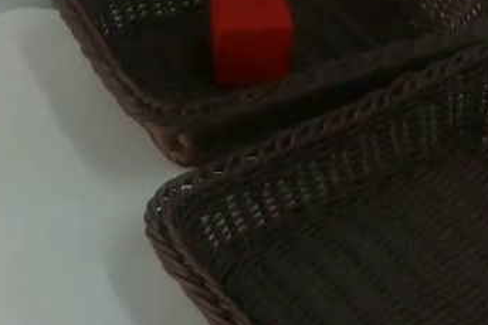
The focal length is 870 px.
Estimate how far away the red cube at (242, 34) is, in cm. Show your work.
Real size ≈ 5.3 cm
Edges: (212, 34), (292, 34)
Size in the image = 292 − 212 = 80 px
Distance = focal length × real size / size in the image = 870 × 5.3 / 80 = 57.6 cm
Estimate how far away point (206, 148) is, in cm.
55.6
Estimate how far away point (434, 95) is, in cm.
54.3
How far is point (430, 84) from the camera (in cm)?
53.8
